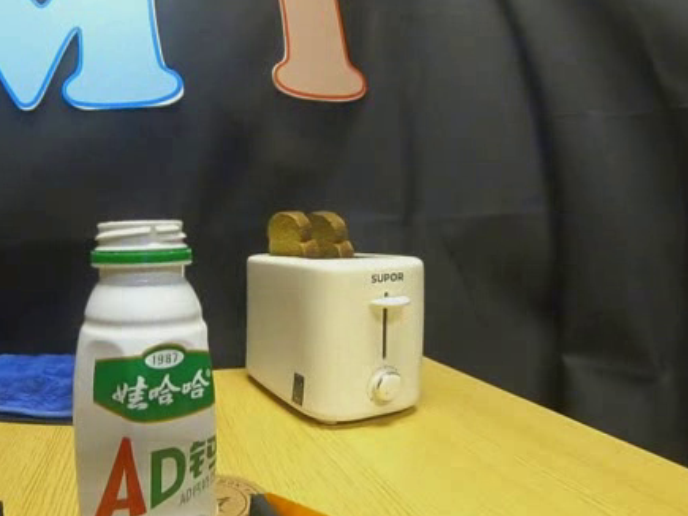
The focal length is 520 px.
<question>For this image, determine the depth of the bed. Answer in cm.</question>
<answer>Can't see any bed.</answer>
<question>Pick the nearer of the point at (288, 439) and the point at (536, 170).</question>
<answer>The point at (288, 439).</answer>
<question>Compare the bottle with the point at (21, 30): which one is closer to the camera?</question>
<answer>The bottle.</answer>
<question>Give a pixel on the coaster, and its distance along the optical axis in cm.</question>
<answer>(234, 508), 29 cm</answer>
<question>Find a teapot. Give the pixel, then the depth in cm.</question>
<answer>Not found.</answer>
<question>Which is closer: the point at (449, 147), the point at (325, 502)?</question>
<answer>The point at (325, 502).</answer>
